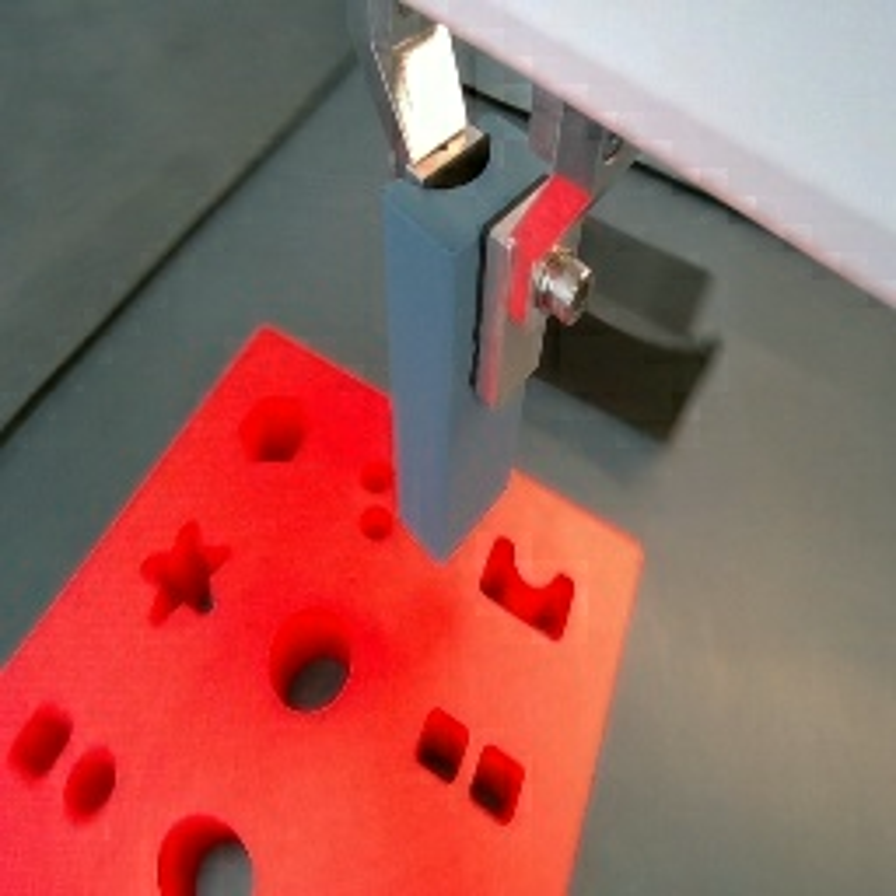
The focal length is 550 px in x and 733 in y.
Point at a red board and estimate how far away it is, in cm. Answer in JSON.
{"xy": [155, 715], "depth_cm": 21.8}
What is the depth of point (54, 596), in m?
0.286
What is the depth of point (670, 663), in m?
0.299
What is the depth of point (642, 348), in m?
0.330
